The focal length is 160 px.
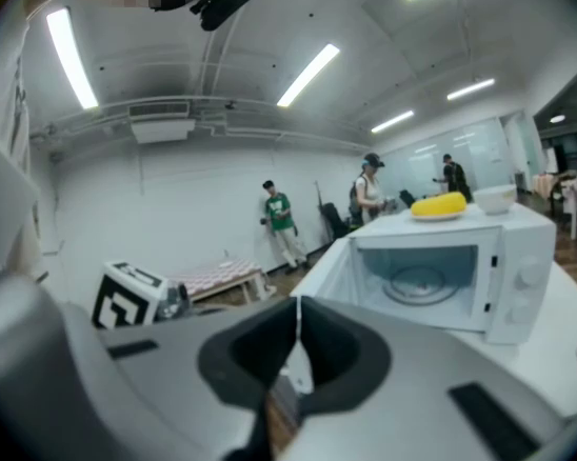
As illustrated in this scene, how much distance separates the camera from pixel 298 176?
3751 mm

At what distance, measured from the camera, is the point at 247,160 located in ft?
10.23

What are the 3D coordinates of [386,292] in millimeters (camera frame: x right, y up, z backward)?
(297, -193, -422)

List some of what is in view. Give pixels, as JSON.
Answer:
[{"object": "open microwave", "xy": [452, 272]}]

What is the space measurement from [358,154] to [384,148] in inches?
40.27

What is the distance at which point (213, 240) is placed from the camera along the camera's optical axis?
8.945 feet

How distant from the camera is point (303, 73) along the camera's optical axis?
145.2cm

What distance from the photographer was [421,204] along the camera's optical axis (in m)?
0.33

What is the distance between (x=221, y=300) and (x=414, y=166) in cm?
604.9

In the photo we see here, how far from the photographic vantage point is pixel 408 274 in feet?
1.52

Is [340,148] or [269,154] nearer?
[269,154]

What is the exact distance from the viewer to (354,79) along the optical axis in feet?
8.19

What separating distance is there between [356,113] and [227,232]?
5.02 m

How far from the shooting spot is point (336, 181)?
14.610ft

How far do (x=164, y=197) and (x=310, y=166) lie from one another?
3.36 m

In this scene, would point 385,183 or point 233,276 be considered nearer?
point 233,276

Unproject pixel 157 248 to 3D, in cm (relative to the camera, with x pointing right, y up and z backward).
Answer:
(-217.0, -33.2, -224.1)

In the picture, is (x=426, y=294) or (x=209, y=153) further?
(x=209, y=153)
